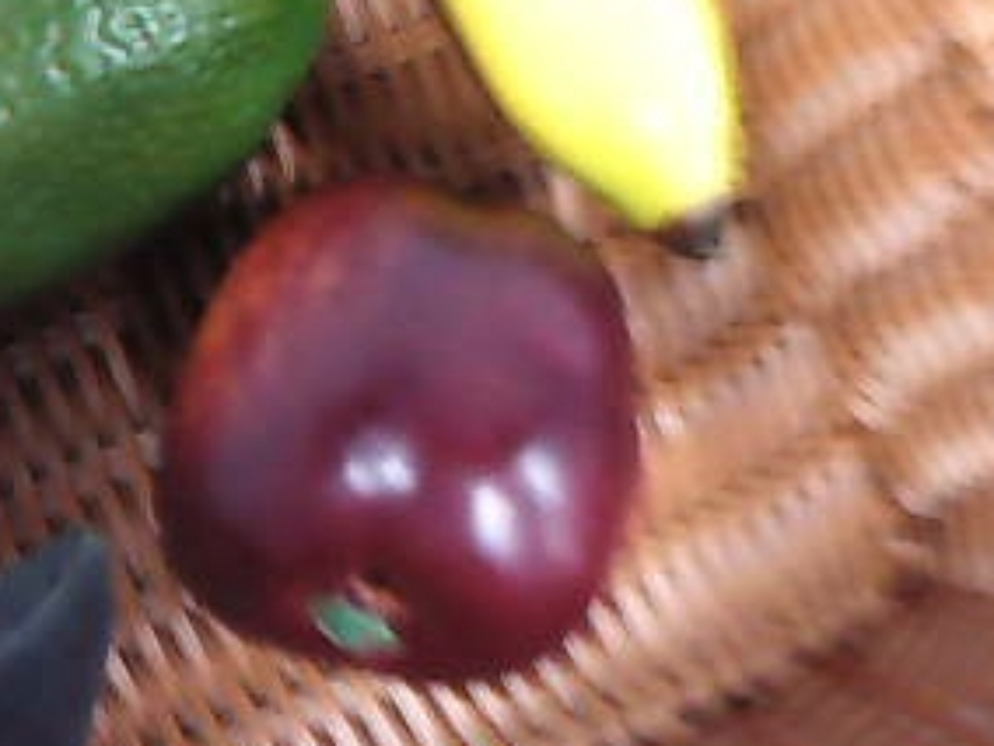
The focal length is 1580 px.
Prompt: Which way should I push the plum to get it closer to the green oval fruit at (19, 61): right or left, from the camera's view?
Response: Left.

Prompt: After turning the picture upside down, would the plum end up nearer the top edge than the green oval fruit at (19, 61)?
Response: Yes.

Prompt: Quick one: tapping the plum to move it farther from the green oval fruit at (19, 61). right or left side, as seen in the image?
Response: Left.

